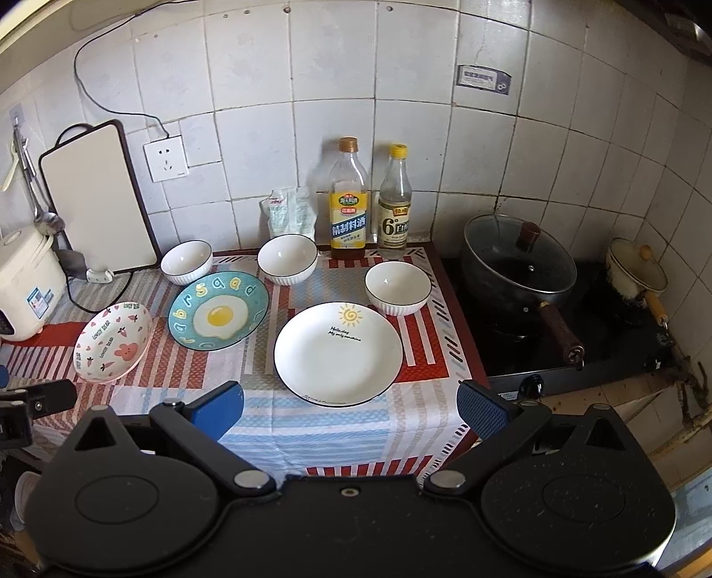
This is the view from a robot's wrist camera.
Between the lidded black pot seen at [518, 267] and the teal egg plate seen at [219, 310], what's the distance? Somewhere around 55.8 cm.
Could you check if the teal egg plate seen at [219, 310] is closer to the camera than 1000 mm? Yep
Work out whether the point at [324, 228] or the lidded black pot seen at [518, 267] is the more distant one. Looks like the point at [324, 228].
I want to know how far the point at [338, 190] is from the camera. 60.5 cm, roughly.
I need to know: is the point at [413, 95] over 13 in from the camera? Yep
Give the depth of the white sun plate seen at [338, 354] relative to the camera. Estimated at 53.7 cm.
